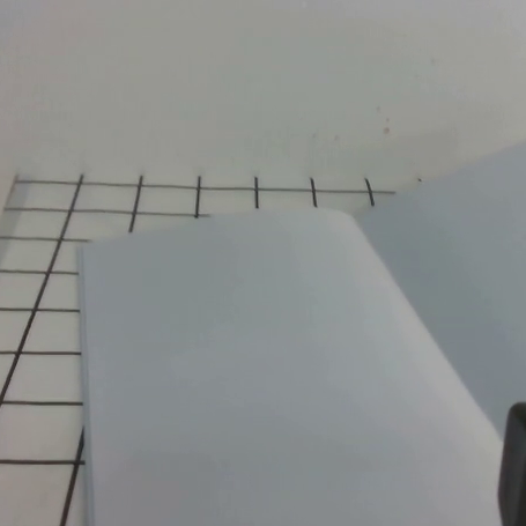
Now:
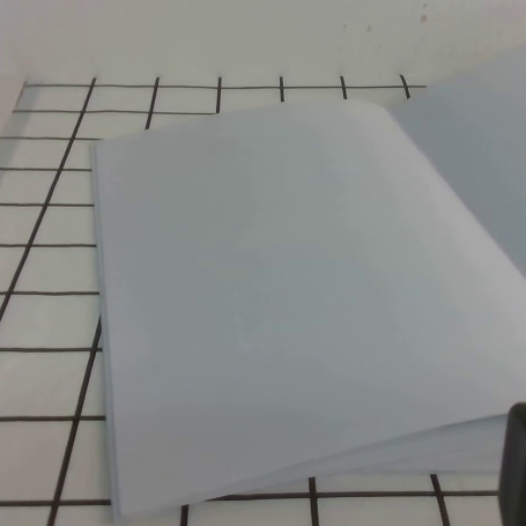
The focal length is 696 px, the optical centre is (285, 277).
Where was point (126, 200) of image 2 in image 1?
[110, 306]
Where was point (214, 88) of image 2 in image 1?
[194, 188]
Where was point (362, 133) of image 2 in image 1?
[329, 239]
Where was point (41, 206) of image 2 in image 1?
[30, 311]
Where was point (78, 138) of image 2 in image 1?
[66, 238]
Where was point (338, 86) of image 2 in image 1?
[308, 189]
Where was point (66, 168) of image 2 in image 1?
[54, 270]
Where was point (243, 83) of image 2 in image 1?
[221, 184]
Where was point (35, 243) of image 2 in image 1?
[24, 350]
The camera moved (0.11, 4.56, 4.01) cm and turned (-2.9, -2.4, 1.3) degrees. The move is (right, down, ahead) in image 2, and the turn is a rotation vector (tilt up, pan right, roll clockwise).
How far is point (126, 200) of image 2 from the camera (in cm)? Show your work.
Match in image 1: (110, 306)
Lens distortion: small
With the camera's turn undone = (110, 306) rotated by (2.9, 2.4, -1.3) degrees = (141, 274)
Parallax in y = 274 - 200 = 74 px
Pixels from centre = 274 - 277 = -3 px
Depth = (focal length · move down - pixels from centre · move ahead) / parallax = (696 · 4.56 - (-3) · 4.01) / 74 = (3173.76 - (-12.03)) / 74 = 3185.79 / 74 = 43.1 cm
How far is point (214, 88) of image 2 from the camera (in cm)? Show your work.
Match in image 1: (194, 188)
Lens distortion: small
With the camera's turn undone = (194, 188) rotated by (2.9, 2.4, -1.3) degrees = (221, 154)
Parallax in y = 154 - 88 = 66 px
Pixels from centre = 154 - 277 = -123 px
Depth = (focal length · move down - pixels from centre · move ahead) / parallax = (696 · 4.56 - (-123) · 4.01) / 66 = (3173.76 - (-493.23)) / 66 = 3666.99 / 66 = 55.6 cm
